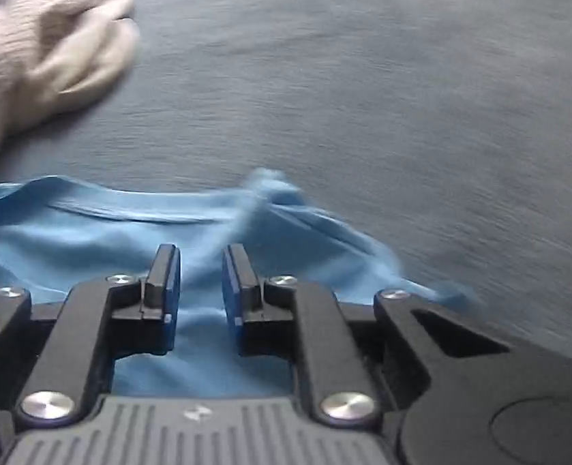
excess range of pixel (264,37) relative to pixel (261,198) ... 14cm
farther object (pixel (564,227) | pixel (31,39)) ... pixel (31,39)
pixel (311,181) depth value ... 25cm
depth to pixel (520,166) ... 22cm
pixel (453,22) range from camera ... 30cm
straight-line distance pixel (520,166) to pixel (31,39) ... 41cm
